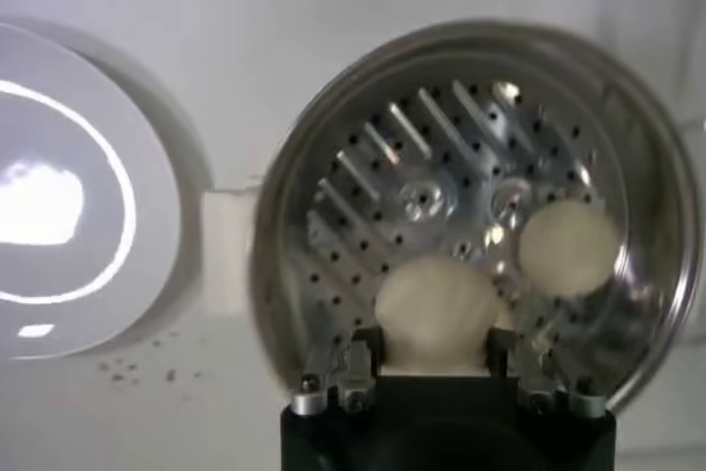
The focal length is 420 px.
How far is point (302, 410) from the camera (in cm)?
14.0
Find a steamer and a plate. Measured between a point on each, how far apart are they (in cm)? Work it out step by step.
Steamer: at (473, 205), depth ≈ 32.8 cm
Plate: at (64, 211), depth ≈ 42.0 cm
Offset in the image plane ≈ 40.1 cm
Depth offset = 42.0 - 32.8 = 9.2 cm
Total distance = √(offset in the image plane² + depth offset²) = √(40.1² + 9.2²) = 41.1 cm
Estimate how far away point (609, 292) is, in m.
0.36
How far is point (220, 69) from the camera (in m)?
0.41
